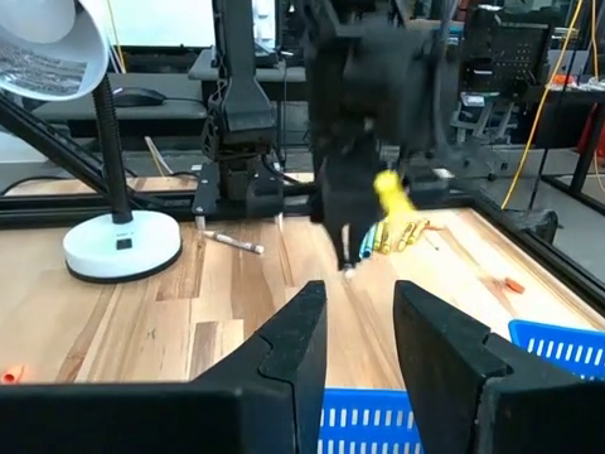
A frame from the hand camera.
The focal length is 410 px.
Q1. Measure pixel (0, 139) to pixel (537, 100), straight line. (in centimeters) Just the number.
A1. 342.1

Q2. Distance of pixel (517, 81) from the lens? (in centimeters) Just the number.
A2. 205.6

Q3. What's the distance from my viewpoint to pixel (286, 216)? (in centimeters) Just the number.
A3. 60.2

Q4. Camera distance of pixel (267, 341)? (in centimeters) Just the number.
A4. 7.1

Q5. Distance between pixel (62, 376) and pixel (315, 87) please
(in centimeters) Just the number.
A5. 30.4

Q6. How far away does pixel (62, 376) sit from the point where this was shot? (in centimeters) Just the number.
A6. 33.5

Q7. Work out how far pixel (0, 139) is from the camera's viewpoint. (in centimeters) Just the number.
A7. 290.5

Q8. Which has the larger distance to the camera, pixel (537, 100) or pixel (315, 87)?
A8. pixel (537, 100)

